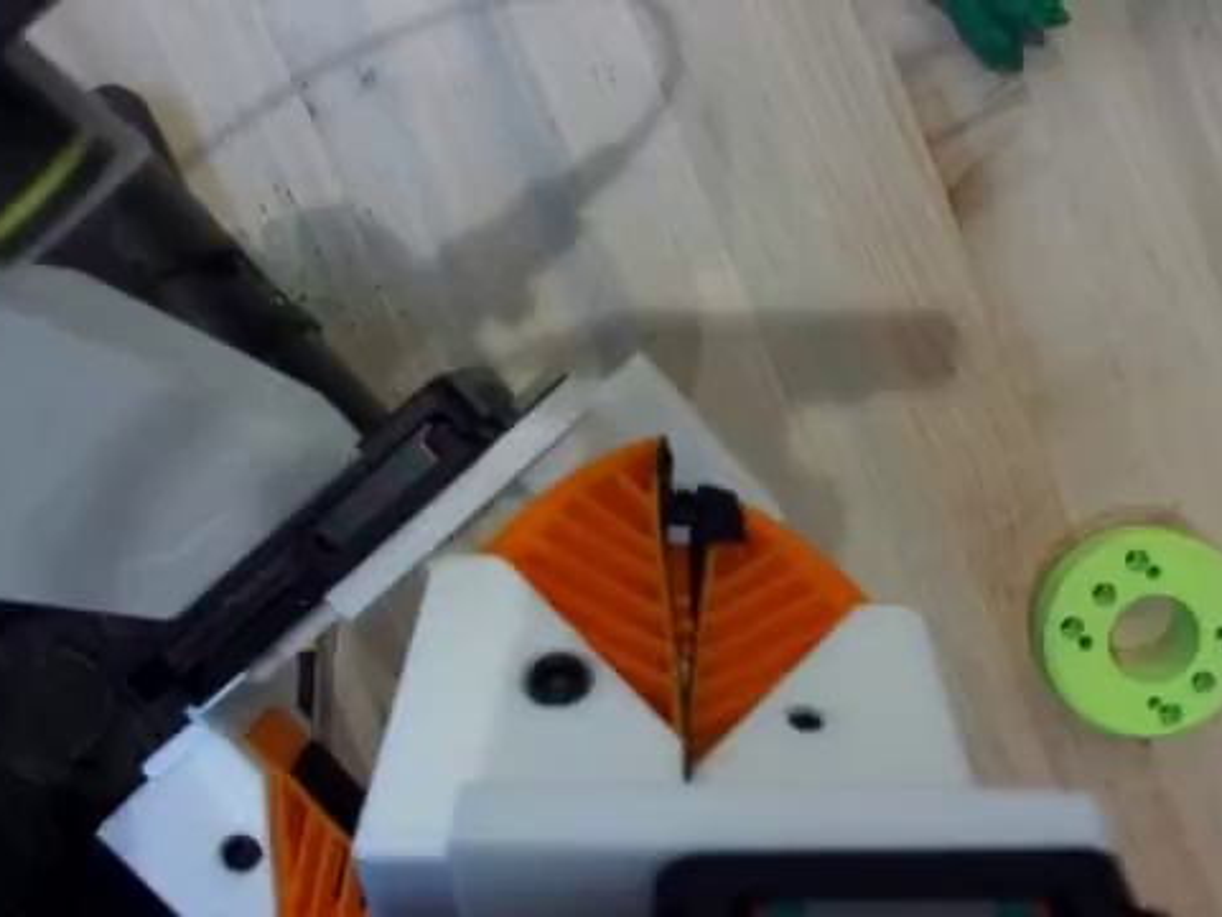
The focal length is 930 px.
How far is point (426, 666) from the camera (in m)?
0.14
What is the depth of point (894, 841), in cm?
10.7
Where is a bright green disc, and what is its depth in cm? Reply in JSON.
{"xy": [1146, 610], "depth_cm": 39.8}
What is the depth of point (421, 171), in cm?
38.2
